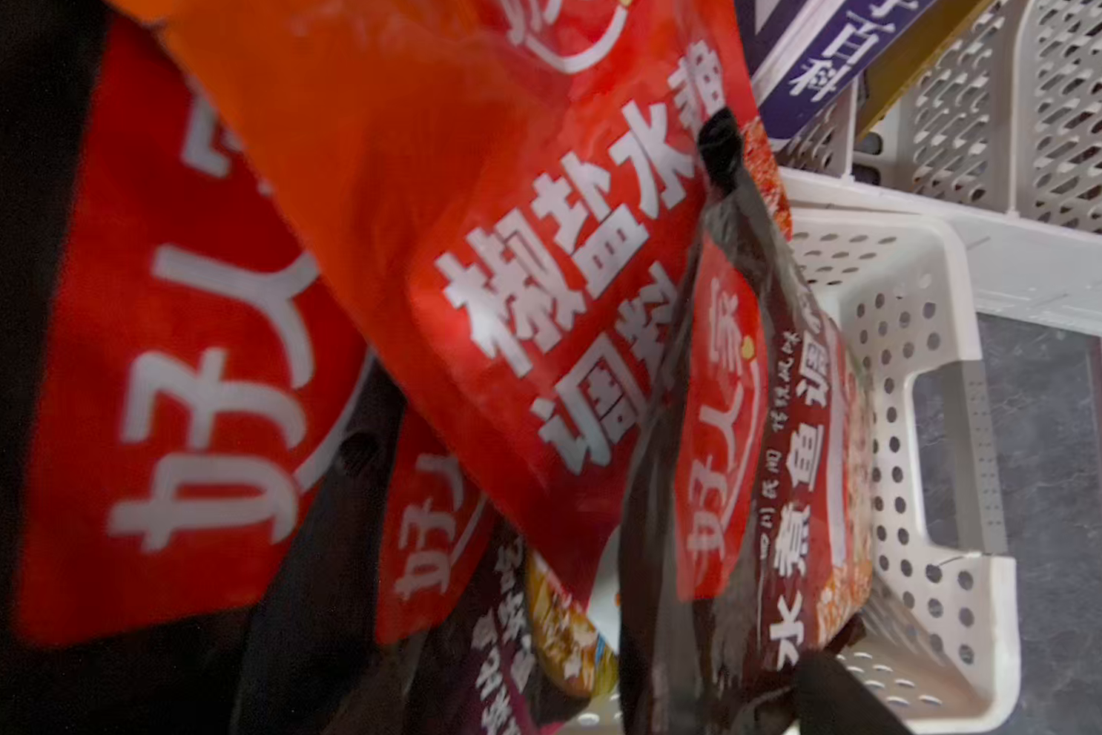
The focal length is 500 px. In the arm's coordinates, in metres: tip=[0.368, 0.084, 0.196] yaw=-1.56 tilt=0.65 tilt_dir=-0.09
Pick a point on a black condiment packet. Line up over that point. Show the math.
Black condiment packet: pixel (727, 504)
Spot straight below the gripper: (576, 609)
Error right in the picture ≈ 0.044 m
Error up in the picture ≈ 0.032 m
Picture right, in the arm's axes = (cos(yaw), sin(yaw)) = (cos(-1.56), sin(-1.56)) = (0.011, -1.000)
Picture up, in the arm's axes = (-sin(yaw), cos(yaw)) = (1.000, 0.011)
Move = error right × picture right + error up × picture up = 0.044 × (0.011, -1.000) + 0.032 × (1.000, 0.011) = (0.032, -0.044) m
Target = tip + move = (0.368, 0.084) + (0.032, -0.044) = (0.400, 0.040) m
Length of the move = √(0.032² + (-0.044)²) = 0.054 m
Lined up to begin with (within 0.02 m)? 0.054 ≥ 0.02, so no
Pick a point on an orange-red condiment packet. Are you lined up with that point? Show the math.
Orange-red condiment packet: pixel (503, 233)
Spot straight below the gripper: (576, 609)
Error right in the picture ≈ -0.020 m
Error up in the picture ≈ 0.085 m
Picture right, in the arm's axes = (cos(yaw), sin(yaw)) = (cos(-1.56), sin(-1.56)) = (0.011, -1.000)
Picture up, in the arm's axes = (-sin(yaw), cos(yaw)) = (1.000, 0.011)
Move = error right × picture right + error up × picture up = -0.020 × (0.011, -1.000) + 0.085 × (1.000, 0.011) = (0.085, 0.021) m
Target = tip + move = (0.368, 0.084) + (0.085, 0.021) = (0.453, 0.105) m
Length of the move = √(0.085² + 0.021²) = 0.088 m
Lined up (within 0.02 m)? 0.088 ≥ 0.02, so no
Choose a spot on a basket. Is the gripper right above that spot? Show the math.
Basket: pixel (912, 397)
Spot straight below the gripper: (576, 609)
Error right in the picture ≈ 0.178 m
Error up in the picture ≈ 0.084 m
Picture right, in the arm's axes = (cos(yaw), sin(yaw)) = (cos(-1.56), sin(-1.56)) = (0.011, -1.000)
Picture up, in the arm's axes = (-sin(yaw), cos(yaw)) = (1.000, 0.011)
Move = error right × picture right + error up × picture up = 0.178 × (0.011, -1.000) + 0.084 × (1.000, 0.011) = (0.086, -0.177) m
Target = tip + move = (0.368, 0.084) + (0.086, -0.177) = (0.454, -0.093) m
Length of the move = √(0.086² + (-0.177)²) = 0.197 m
Lined up (within 0.02 m)? 0.197 ≥ 0.02, so no
